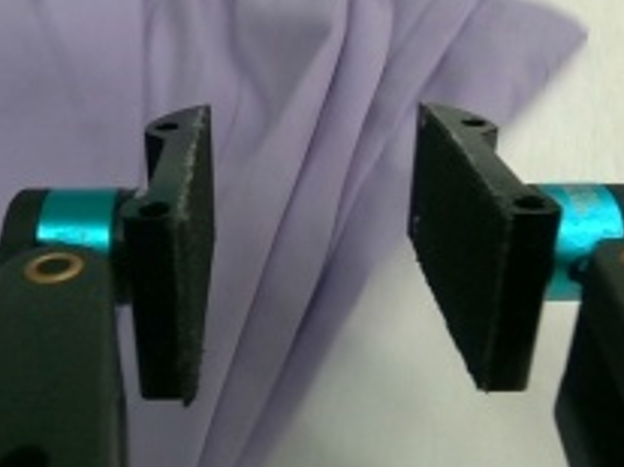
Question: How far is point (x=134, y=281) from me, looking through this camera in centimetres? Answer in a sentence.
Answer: The camera depth at point (x=134, y=281) is 8.0 cm.

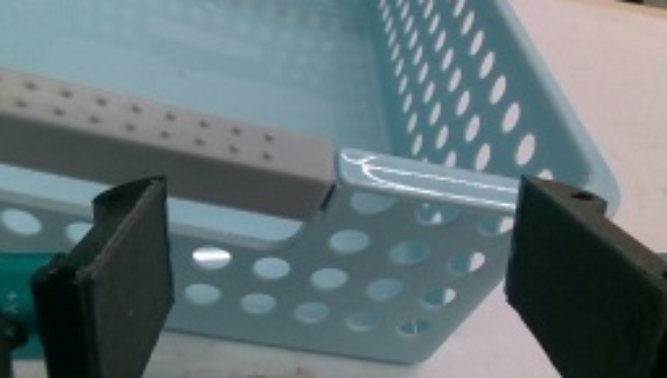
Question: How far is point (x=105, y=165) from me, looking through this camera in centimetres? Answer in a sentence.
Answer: The camera depth at point (x=105, y=165) is 11.0 cm.

